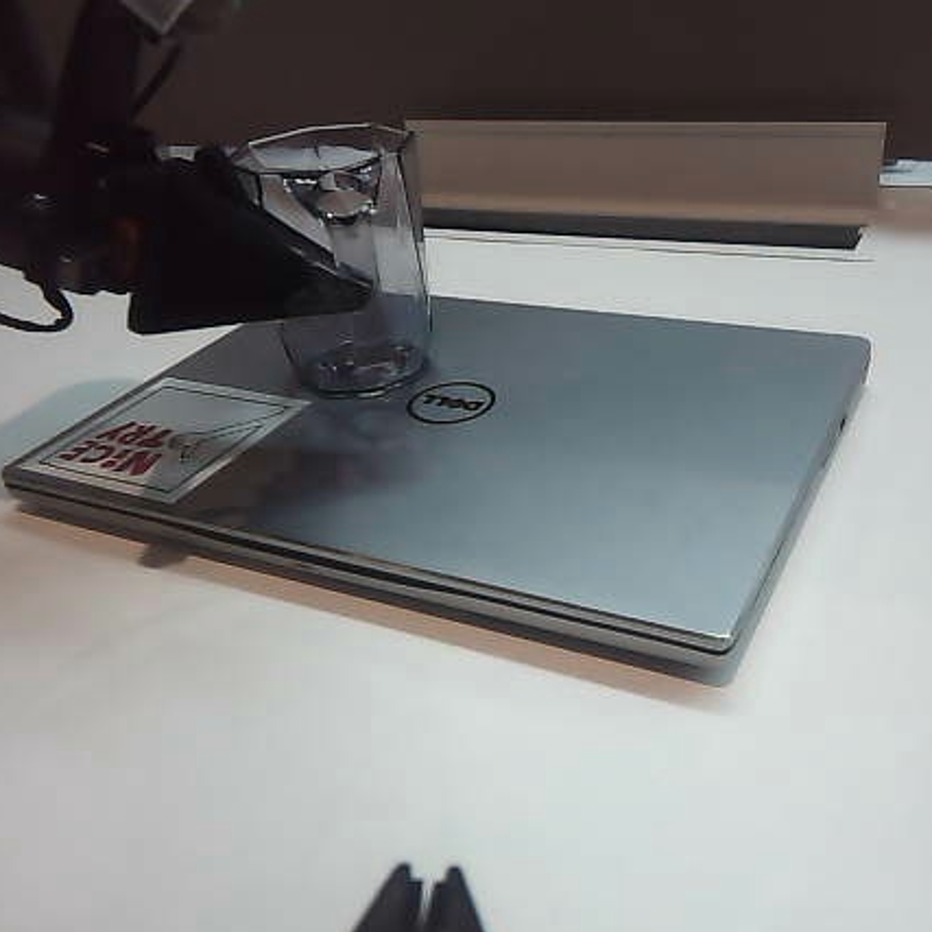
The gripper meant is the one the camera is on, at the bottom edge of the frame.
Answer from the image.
The gripper must shift which way to line up with the laptop @ (590, 479), left or right? right
gripper pushed 60 centimetres where it points... still short of the laptop @ (590, 479)? no
